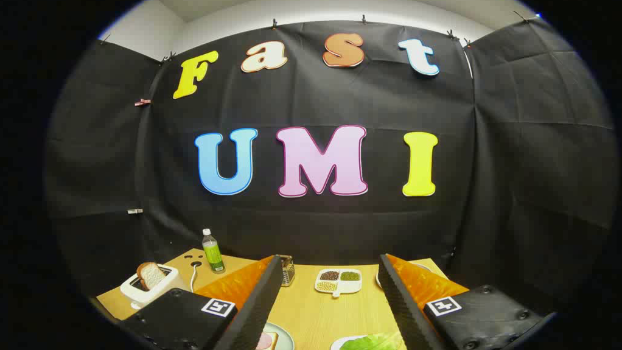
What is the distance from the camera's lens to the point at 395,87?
2.550 ft

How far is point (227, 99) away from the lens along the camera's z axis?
2.867 ft

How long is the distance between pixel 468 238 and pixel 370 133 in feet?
2.613

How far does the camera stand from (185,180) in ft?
3.000

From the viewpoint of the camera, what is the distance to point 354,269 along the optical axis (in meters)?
0.667

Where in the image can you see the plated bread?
(266, 344)

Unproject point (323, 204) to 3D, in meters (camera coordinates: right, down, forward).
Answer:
(0.051, 0.140, 0.828)

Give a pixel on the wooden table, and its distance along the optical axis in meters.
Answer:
(304, 318), 0.422 meters

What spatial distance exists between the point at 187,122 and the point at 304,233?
35.52 inches

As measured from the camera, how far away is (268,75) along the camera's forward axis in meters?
0.843

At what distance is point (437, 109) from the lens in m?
0.758

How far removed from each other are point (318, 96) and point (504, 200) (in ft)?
3.400

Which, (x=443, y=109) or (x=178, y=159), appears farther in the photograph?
(x=178, y=159)

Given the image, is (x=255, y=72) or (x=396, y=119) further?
(x=255, y=72)

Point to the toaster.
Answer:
(146, 288)

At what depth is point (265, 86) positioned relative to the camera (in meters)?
0.846

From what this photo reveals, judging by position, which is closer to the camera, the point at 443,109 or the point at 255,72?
the point at 443,109

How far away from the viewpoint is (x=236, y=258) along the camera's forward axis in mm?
837

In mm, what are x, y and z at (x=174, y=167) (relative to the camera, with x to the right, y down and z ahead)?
(-761, -55, 922)

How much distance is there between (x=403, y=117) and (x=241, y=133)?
0.733 m
